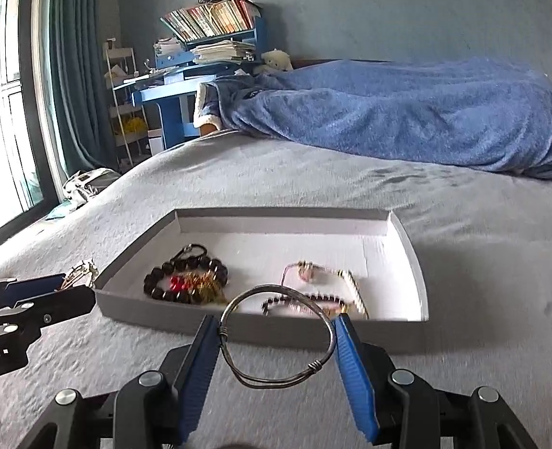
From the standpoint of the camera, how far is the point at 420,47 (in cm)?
131.2

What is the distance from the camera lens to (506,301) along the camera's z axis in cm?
22.8

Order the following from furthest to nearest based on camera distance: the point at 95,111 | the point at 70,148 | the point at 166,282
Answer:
the point at 95,111
the point at 70,148
the point at 166,282

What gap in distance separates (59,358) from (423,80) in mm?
1198

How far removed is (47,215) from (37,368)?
2046mm

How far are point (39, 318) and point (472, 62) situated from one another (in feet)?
4.554

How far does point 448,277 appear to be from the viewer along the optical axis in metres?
0.278

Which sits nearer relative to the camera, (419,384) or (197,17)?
(419,384)

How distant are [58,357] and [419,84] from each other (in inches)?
46.29

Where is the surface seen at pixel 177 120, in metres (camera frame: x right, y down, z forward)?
(-0.687, -0.743, 1.920)

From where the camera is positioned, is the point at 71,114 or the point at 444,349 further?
the point at 71,114

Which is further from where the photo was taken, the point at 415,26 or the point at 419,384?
the point at 415,26

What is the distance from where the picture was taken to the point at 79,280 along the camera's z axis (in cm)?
16.7

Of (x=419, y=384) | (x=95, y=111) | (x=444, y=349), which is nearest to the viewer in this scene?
(x=419, y=384)

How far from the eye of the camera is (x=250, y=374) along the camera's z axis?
19.1 centimetres

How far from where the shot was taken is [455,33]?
118.8 cm

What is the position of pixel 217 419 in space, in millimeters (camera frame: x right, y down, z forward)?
(-38, 124, 158)

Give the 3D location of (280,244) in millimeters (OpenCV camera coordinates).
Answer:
(5, 24, 357)

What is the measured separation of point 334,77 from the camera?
42.64 inches

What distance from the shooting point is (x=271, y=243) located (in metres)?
0.361

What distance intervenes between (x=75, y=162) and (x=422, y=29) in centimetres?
231.0

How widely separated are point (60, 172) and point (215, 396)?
212.1cm

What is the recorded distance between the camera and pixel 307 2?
1.399 meters
